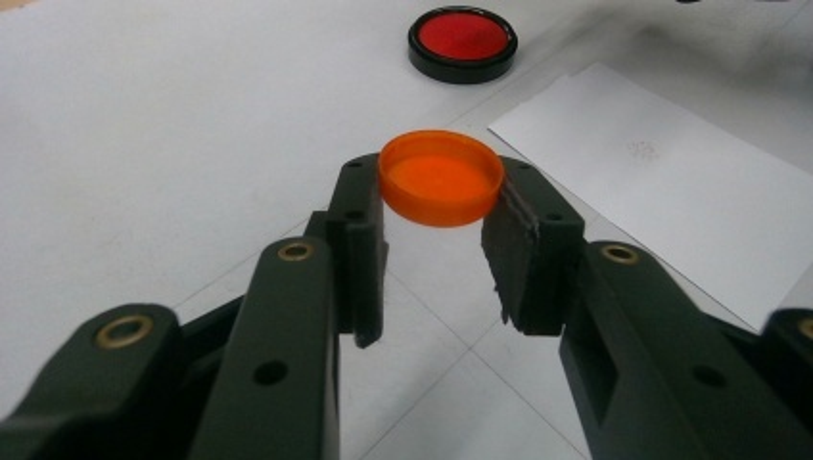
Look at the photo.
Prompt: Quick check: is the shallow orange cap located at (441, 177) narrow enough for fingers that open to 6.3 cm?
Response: Yes

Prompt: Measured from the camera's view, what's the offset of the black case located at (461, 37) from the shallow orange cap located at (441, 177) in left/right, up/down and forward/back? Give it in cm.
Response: Right 2.5 cm, up 10.7 cm and forward 15.1 cm

